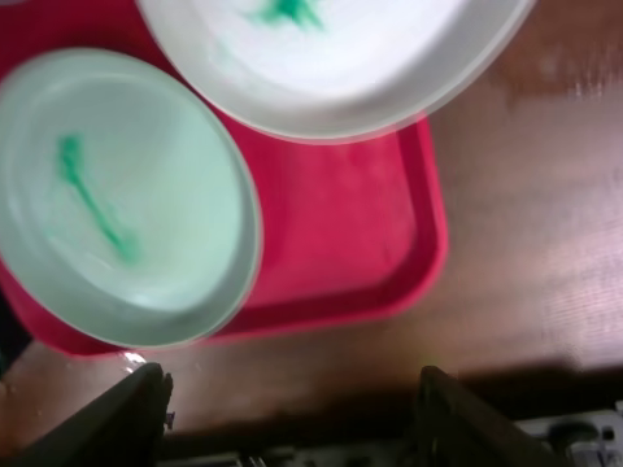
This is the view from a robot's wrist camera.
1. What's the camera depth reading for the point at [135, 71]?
Depth: 0.240 m.
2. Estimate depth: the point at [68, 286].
The depth is 0.298 m.
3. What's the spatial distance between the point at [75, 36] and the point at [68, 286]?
The distance is about 0.170 m.
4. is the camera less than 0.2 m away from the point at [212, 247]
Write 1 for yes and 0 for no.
0
